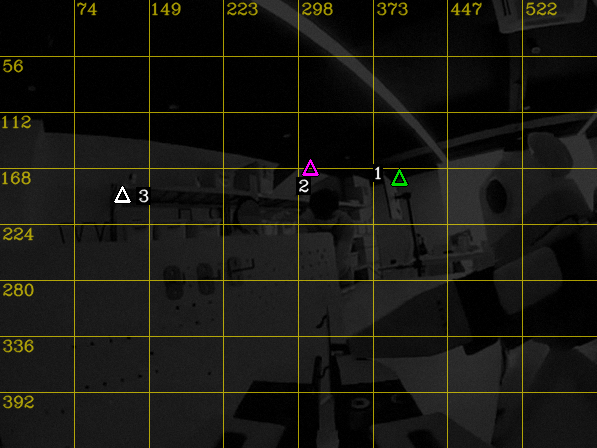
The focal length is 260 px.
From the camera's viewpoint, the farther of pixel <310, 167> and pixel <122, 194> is pixel <310, 167>.
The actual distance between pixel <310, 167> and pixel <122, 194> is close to 11 feet.
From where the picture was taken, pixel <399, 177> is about 18 feet away.
